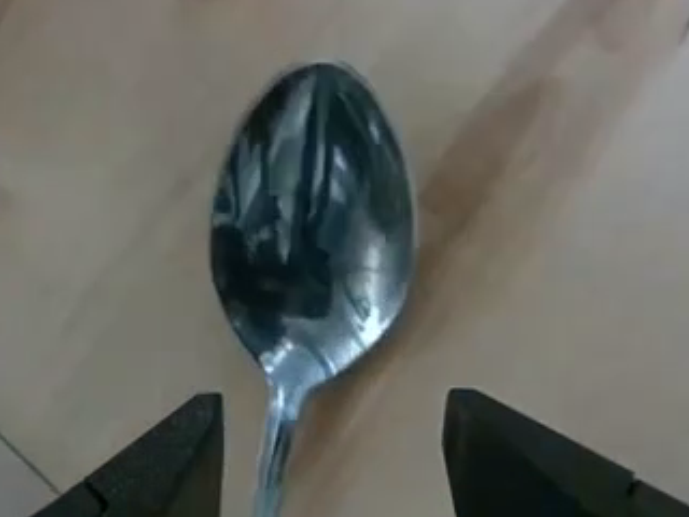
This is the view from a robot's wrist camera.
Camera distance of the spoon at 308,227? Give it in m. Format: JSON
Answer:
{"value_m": 0.112}
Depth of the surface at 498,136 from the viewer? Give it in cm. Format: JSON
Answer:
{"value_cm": 13.5}
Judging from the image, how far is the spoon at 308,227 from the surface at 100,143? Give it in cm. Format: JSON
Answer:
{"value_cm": 6.0}
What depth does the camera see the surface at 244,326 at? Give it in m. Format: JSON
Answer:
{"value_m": 0.119}
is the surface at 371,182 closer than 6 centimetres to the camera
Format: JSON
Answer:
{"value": false}
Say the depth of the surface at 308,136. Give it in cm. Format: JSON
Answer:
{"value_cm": 11.1}
